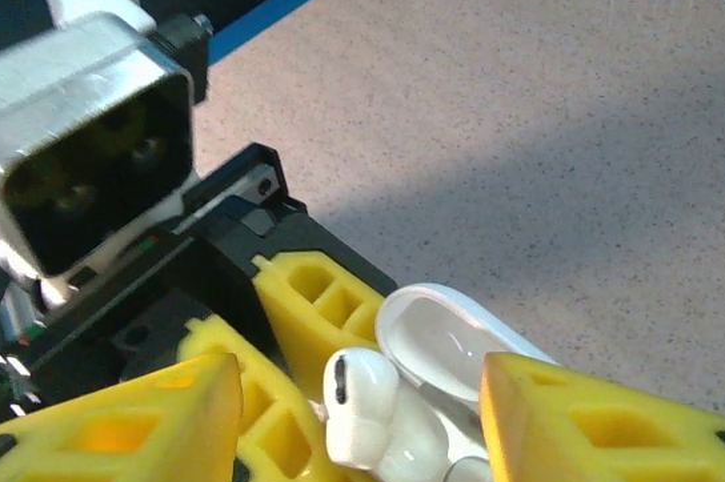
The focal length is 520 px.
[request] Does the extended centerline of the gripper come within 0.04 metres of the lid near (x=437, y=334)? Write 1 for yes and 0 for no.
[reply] 1
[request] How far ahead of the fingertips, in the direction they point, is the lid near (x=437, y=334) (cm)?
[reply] Roughly 2 centimetres.
